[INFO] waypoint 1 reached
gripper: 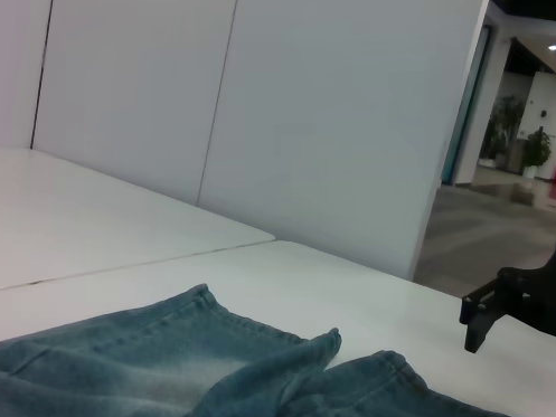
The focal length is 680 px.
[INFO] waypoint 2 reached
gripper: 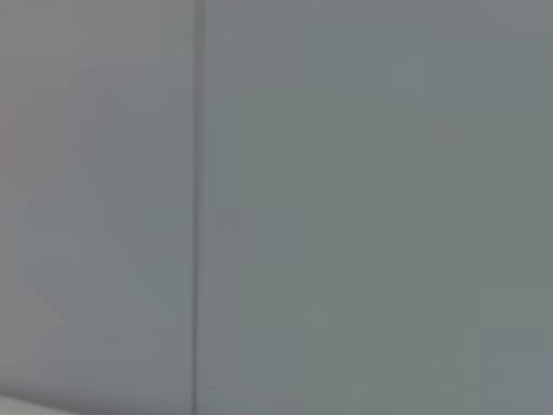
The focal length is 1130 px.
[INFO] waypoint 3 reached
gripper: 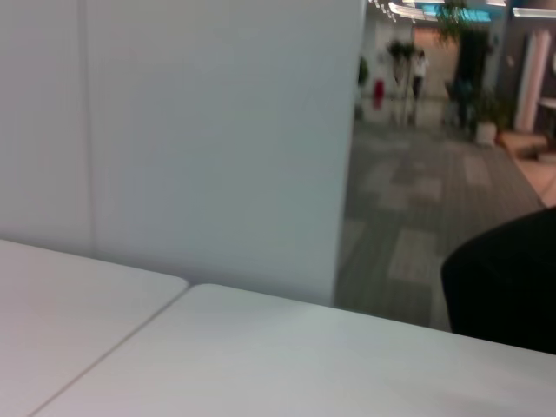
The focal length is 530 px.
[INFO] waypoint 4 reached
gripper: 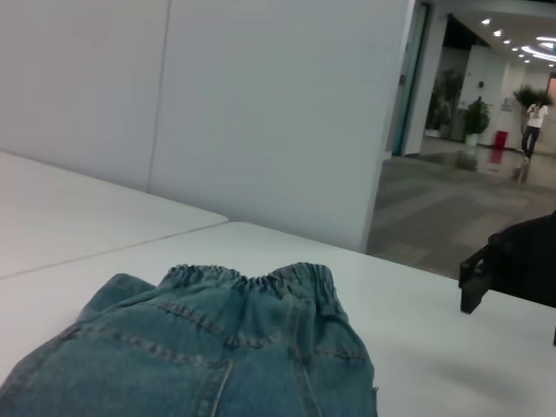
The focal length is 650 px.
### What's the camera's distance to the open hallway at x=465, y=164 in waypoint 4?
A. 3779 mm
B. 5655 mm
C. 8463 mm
B

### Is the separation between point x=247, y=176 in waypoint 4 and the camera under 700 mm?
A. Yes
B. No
B

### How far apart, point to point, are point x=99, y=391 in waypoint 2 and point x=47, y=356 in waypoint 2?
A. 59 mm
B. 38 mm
A

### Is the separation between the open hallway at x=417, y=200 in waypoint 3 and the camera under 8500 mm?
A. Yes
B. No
A

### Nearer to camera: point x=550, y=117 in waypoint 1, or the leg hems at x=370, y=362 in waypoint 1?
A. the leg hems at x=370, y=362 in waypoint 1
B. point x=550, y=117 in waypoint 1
A

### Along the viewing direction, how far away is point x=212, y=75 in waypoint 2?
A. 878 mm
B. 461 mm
A

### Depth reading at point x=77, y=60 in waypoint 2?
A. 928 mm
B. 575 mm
A

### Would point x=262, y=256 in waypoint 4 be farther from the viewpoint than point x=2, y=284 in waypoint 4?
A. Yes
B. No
A

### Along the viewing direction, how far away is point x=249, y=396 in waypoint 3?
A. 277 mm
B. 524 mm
B

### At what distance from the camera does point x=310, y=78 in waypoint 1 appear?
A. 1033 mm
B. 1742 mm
A

